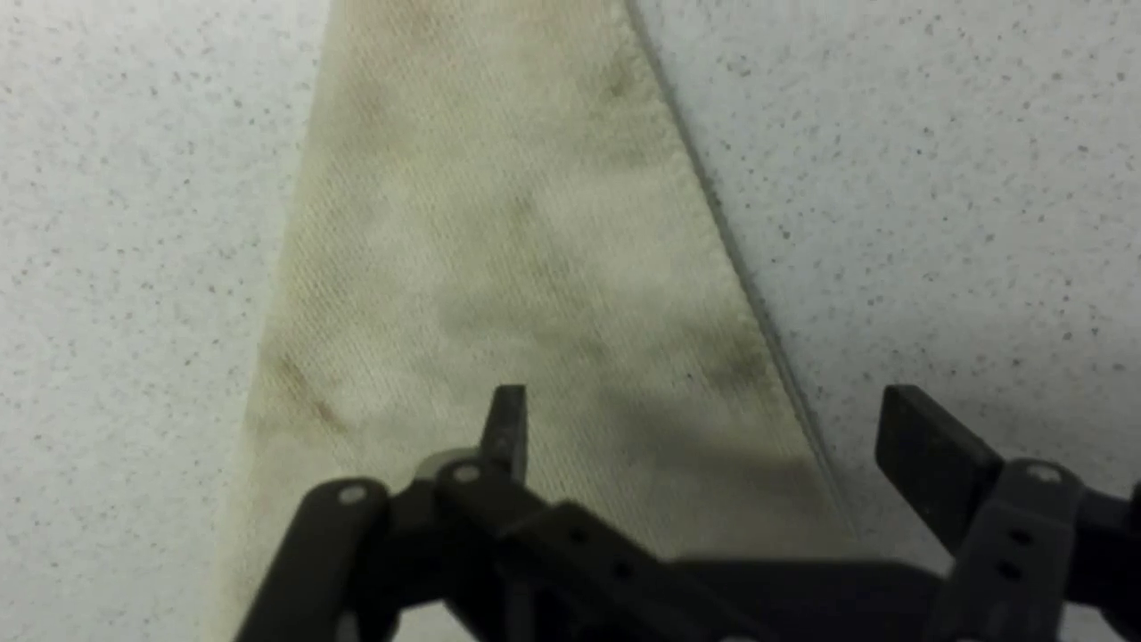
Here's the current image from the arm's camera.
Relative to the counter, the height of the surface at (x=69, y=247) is 0.0 centimetres.
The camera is 19.3 centimetres above the counter.
